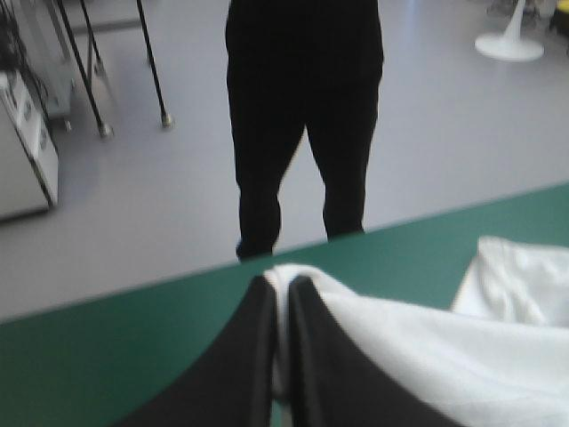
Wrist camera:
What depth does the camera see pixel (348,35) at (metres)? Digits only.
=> 0.90
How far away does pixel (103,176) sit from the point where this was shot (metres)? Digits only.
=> 2.49
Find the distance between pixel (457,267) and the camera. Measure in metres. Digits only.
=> 0.66
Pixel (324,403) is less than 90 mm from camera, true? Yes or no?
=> Yes.
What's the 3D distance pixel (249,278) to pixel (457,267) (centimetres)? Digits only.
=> 31
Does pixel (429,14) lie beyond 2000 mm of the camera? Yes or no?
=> Yes.
